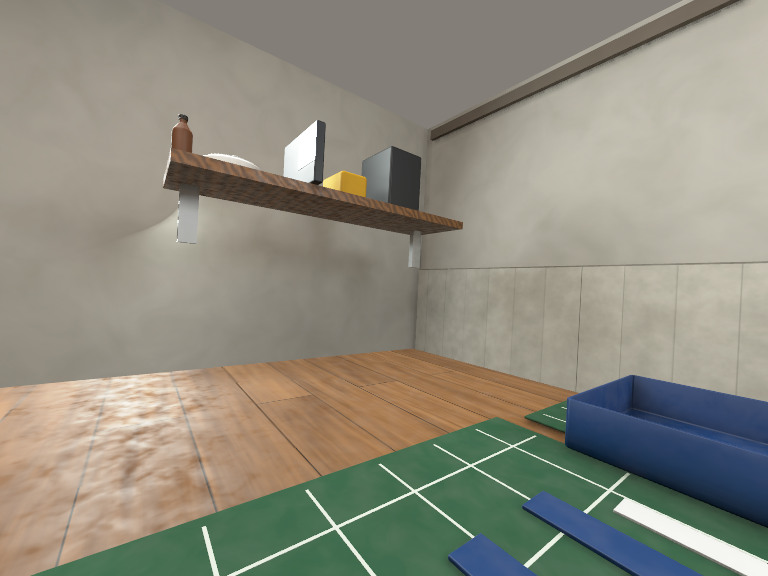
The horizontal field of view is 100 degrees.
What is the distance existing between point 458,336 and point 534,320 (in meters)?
0.77

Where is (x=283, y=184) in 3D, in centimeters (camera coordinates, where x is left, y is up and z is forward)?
(47.4, 48.8, 152.3)

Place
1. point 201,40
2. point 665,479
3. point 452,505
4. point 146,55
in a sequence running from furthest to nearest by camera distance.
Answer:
point 201,40
point 146,55
point 665,479
point 452,505

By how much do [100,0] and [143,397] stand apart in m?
2.62

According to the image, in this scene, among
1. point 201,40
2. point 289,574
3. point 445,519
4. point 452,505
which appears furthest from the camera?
point 201,40

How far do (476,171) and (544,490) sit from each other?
3.06m

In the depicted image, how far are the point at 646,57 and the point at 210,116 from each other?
2.96 metres

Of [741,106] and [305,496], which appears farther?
[741,106]

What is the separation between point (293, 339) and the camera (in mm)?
2773

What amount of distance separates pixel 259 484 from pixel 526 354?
2.48 metres

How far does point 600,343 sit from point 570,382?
0.35 m

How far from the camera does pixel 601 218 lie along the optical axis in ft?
7.33

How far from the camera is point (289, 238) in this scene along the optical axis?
2725 millimetres

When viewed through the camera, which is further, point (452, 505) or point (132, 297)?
point (132, 297)

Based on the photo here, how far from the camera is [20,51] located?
1.78 meters

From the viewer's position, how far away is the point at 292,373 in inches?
40.12

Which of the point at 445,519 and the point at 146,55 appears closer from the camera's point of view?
the point at 445,519

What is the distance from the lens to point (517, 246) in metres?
2.73

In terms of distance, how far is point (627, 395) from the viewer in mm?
779

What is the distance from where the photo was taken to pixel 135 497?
0.41m

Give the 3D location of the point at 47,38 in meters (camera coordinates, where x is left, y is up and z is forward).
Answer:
(1.915, 1.420, 1.839)

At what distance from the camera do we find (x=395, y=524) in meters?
0.37

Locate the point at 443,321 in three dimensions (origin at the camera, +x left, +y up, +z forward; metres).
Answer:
(-0.599, -0.337, 3.254)
